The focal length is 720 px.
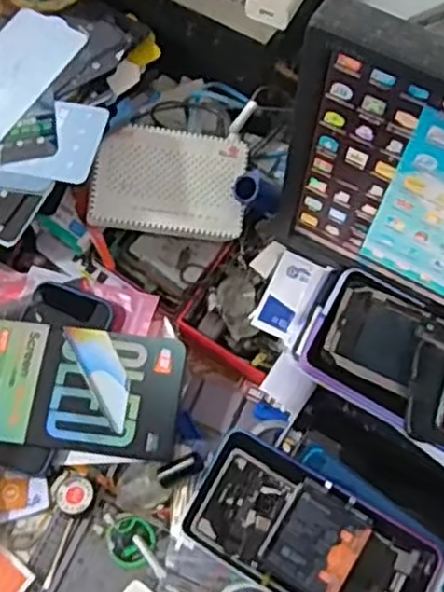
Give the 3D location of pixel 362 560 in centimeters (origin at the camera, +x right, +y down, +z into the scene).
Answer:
(10.7, 20.1, 57.4)

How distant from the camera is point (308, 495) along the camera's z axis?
0.584 m

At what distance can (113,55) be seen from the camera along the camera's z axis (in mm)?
619

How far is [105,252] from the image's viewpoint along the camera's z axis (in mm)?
680

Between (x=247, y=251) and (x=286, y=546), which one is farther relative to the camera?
(x=247, y=251)

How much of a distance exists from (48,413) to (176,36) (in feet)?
1.195

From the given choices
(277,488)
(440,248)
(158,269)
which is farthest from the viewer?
(158,269)

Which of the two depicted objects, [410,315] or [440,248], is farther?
[410,315]

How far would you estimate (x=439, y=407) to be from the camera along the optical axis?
1.840 feet

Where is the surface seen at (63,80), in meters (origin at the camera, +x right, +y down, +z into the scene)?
(-0.135, -0.184, 0.602)

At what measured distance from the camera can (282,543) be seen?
0.579m

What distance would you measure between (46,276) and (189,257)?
0.449 feet

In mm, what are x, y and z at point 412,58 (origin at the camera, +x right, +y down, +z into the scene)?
(101, -126, 377)

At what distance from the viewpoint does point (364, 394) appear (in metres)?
0.569

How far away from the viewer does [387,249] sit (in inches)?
22.79

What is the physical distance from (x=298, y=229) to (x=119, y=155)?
171mm

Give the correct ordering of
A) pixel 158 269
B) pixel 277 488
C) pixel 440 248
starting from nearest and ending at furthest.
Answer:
pixel 440 248, pixel 277 488, pixel 158 269

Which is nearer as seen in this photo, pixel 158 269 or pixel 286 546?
pixel 286 546

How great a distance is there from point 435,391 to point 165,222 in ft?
0.873

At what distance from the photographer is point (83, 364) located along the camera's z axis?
0.621 meters

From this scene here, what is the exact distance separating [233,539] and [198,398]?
0.125m

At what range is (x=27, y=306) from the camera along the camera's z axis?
66.4cm

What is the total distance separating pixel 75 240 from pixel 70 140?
119 mm
